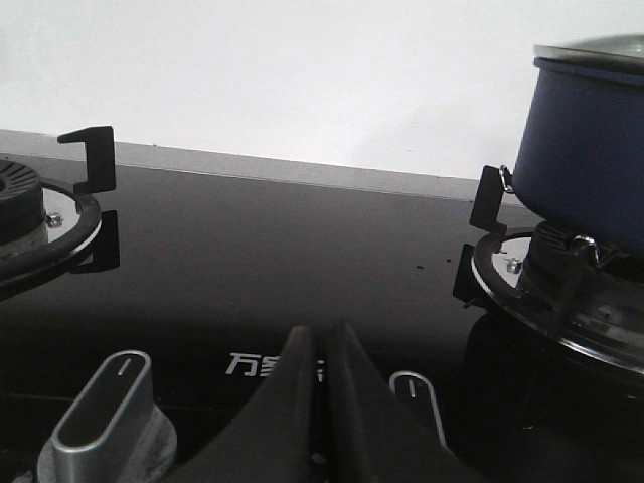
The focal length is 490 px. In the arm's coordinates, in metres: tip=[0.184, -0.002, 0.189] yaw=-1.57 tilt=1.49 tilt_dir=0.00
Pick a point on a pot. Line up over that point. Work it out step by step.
Pot: pixel (589, 151)
Going straight down, the gripper lands: below the image
Gap right in the image: about 0.140 m
Gap up in the image: about 0.157 m
Image right, in the arm's axes = (cos(yaw), sin(yaw)) = (cos(-1.57), sin(-1.57)) = (0.001, -1.000)
Image up, in the arm's axes = (-sin(yaw), cos(yaw)) = (1.000, 0.001)
Move = gap right * image right + gap up * image up = 0.140 * (0.001, -1.000) + 0.157 * (1.000, 0.001) = (0.157, -0.140) m
Goal = tip + move = (0.184, -0.002) + (0.157, -0.140) = (0.341, -0.142) m
Length of the move = sqrt(0.157^2 + (-0.140)^2) = 0.210 m
Lined up before the move (within 0.02 m)? 0.210 >= 0.02, so no
